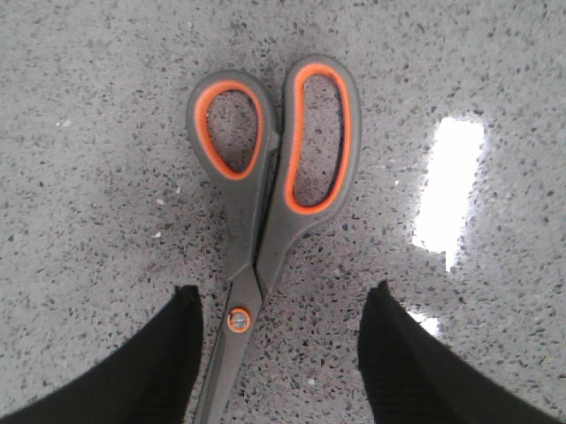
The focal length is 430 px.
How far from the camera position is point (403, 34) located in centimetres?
19.1

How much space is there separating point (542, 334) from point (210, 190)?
0.158 meters

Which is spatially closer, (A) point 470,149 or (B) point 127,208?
(A) point 470,149

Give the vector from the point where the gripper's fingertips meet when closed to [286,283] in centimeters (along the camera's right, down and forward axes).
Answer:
(0.1, 0.8, 8.6)

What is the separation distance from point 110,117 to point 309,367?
15.1 centimetres

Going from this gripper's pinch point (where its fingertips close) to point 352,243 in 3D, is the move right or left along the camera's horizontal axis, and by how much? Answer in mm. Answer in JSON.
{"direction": "right", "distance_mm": 31}

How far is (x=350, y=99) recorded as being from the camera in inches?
7.23

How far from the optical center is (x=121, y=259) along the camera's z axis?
0.212 m

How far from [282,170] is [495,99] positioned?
95 millimetres

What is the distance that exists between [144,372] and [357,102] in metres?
0.141

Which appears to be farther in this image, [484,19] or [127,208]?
[127,208]

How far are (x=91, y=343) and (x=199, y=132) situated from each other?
0.117 meters

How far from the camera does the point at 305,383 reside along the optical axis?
0.202 metres

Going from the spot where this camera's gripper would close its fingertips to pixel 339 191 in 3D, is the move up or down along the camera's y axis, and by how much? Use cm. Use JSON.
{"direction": "up", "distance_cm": 3.4}

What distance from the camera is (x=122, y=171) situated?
0.210 m

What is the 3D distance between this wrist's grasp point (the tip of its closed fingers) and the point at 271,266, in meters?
0.076

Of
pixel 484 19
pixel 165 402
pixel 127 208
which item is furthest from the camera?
pixel 127 208

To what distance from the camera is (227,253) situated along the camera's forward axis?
0.675 ft

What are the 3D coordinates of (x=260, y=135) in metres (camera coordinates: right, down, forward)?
(-0.010, -0.026, 0.191)

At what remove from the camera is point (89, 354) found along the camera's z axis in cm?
21.5

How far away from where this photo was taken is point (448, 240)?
0.625ft

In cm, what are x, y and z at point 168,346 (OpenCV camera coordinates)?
(-2.2, 2.9, 8.2)

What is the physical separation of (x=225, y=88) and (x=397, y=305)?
0.129 metres

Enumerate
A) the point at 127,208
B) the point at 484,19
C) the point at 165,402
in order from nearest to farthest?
the point at 165,402
the point at 484,19
the point at 127,208

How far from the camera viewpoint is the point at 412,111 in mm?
191

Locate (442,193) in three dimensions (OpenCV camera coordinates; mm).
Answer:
(69, -1, 190)

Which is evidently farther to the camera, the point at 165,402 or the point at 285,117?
the point at 285,117
